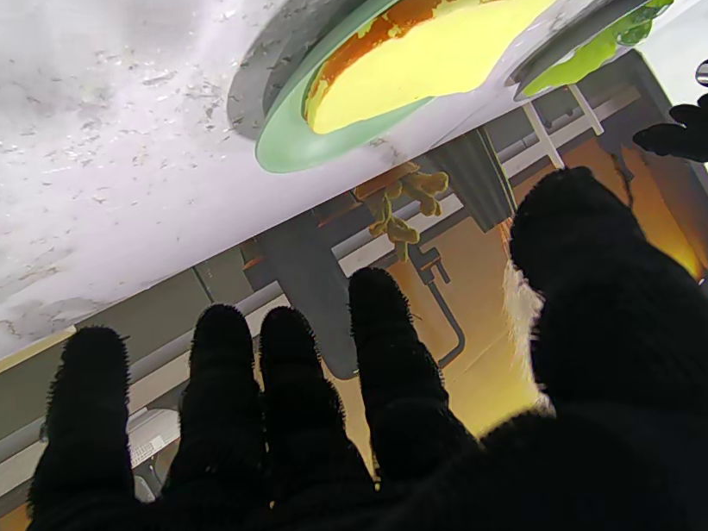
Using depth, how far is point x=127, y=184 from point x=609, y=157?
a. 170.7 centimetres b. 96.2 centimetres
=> b. 96.2 centimetres
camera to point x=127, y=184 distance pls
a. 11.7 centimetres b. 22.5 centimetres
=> b. 22.5 centimetres
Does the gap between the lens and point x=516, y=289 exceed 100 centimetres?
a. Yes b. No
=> b. No
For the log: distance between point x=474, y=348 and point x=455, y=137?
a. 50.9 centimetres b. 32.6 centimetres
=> b. 32.6 centimetres
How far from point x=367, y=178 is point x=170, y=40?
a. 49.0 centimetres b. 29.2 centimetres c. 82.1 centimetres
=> a. 49.0 centimetres
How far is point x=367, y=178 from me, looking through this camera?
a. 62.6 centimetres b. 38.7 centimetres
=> a. 62.6 centimetres
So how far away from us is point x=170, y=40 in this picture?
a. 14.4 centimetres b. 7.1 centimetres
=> a. 14.4 centimetres
